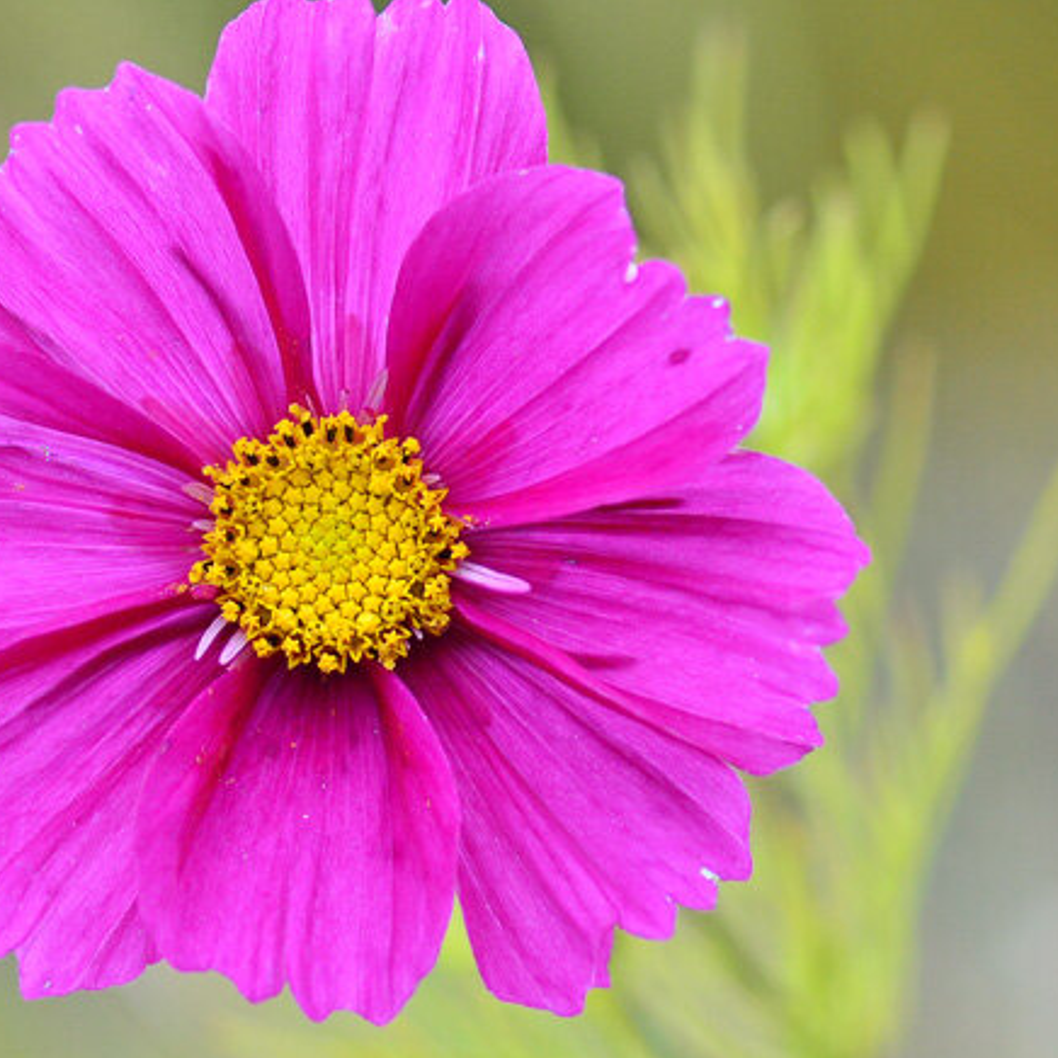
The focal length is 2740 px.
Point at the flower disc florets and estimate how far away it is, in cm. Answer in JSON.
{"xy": [328, 542], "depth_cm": 17.8}
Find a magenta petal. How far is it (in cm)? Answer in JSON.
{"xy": [367, 141], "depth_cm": 17.5}
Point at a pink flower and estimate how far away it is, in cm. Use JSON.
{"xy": [311, 530], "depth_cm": 17.7}
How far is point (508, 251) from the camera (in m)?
0.170
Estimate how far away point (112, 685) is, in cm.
18.2
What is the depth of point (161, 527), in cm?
18.3
